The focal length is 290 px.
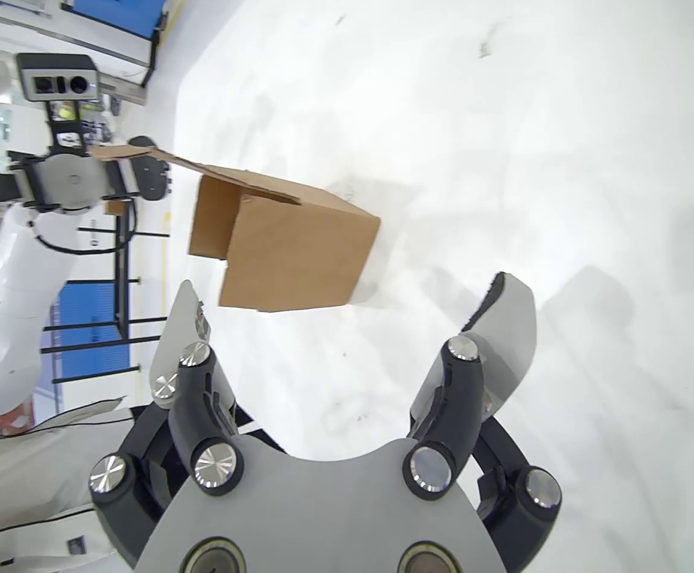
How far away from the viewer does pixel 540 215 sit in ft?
0.49

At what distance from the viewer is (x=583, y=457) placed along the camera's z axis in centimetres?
14.0

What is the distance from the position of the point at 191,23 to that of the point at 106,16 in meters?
1.24

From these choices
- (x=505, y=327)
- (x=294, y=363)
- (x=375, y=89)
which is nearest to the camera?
(x=505, y=327)

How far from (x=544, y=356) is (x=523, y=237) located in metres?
0.06

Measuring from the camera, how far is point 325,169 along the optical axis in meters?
0.27

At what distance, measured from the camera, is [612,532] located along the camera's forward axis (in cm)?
12.9

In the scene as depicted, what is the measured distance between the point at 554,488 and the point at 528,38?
0.21m

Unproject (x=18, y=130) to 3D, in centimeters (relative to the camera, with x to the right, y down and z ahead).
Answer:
(-444.5, -210.4, 323.9)

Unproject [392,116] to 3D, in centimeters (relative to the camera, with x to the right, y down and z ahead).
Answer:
(3.1, -12.9, 21.6)

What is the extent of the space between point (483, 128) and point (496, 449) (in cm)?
16.9

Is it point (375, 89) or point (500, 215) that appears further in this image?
point (375, 89)

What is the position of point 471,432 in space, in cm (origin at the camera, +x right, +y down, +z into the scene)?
(2.8, 3.5, 6.9)

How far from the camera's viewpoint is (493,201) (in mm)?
167

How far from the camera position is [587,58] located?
0.13 meters

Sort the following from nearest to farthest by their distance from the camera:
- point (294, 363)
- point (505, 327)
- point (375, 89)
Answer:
point (505, 327) < point (375, 89) < point (294, 363)

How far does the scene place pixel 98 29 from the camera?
2.69 metres

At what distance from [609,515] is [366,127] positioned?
0.932ft

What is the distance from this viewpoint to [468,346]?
8.4cm

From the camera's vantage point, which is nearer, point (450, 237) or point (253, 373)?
point (450, 237)

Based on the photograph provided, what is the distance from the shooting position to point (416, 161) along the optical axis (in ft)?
0.67

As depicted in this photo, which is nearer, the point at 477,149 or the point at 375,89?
the point at 477,149

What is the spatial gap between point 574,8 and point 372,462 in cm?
22.1
